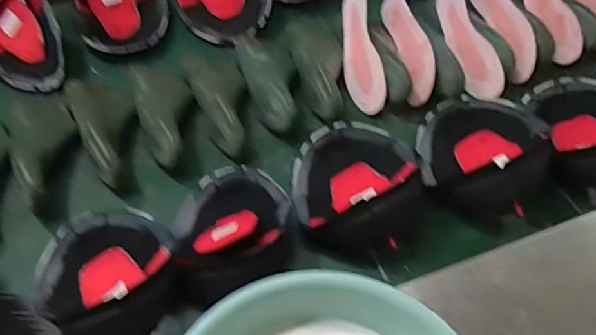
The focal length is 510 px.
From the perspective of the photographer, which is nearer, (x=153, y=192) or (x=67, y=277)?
(x=67, y=277)

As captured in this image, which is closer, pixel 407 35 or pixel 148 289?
pixel 148 289

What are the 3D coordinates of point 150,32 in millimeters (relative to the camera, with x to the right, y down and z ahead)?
(-267, -240, 934)

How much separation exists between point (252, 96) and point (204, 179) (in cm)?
18.8

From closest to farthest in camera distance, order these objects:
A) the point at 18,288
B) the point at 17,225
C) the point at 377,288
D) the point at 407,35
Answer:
the point at 377,288, the point at 18,288, the point at 17,225, the point at 407,35

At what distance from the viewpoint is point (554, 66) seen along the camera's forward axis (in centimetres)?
91.7

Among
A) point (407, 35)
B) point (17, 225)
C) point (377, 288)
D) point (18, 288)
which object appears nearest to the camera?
point (377, 288)

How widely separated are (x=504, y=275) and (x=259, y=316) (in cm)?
33.0

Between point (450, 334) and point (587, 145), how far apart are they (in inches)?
16.11

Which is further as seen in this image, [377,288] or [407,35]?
[407,35]

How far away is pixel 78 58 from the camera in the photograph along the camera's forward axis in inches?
34.45

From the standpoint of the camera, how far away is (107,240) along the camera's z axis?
0.662 metres

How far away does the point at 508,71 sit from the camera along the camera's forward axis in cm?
87.4

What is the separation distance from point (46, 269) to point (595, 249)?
2.309 feet

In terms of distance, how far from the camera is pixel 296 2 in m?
0.969

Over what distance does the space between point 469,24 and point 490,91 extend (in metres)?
0.123

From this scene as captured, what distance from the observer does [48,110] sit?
2.657ft

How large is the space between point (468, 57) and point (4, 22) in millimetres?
796

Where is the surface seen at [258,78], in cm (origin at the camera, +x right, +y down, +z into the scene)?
(-6.7, -14.3, 85.2)

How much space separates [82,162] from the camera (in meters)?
0.740

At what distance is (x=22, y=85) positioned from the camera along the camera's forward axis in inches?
33.60

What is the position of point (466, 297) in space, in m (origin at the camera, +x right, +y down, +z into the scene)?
(0.206, 0.161, 0.628)

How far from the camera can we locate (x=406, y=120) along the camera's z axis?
2.707 feet
